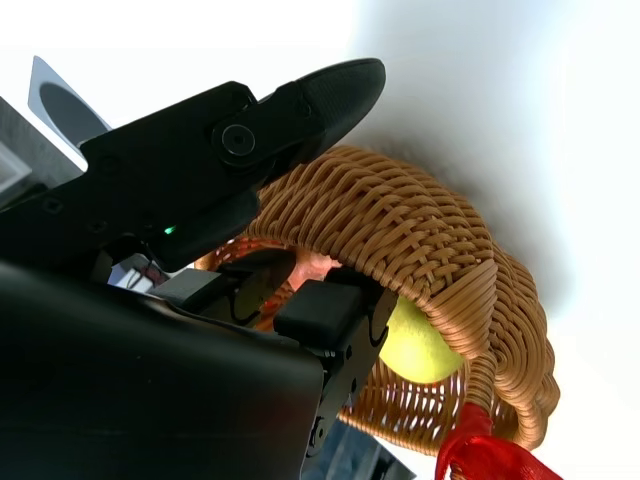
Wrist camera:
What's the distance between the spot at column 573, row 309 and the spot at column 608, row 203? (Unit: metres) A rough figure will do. 0.08 m
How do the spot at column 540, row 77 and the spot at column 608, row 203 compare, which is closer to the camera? the spot at column 540, row 77
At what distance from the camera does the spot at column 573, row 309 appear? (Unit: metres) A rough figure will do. 0.22 m
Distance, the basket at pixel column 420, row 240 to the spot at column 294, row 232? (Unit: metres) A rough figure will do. 0.04 m
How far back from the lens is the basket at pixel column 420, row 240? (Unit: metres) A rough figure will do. 0.13 m
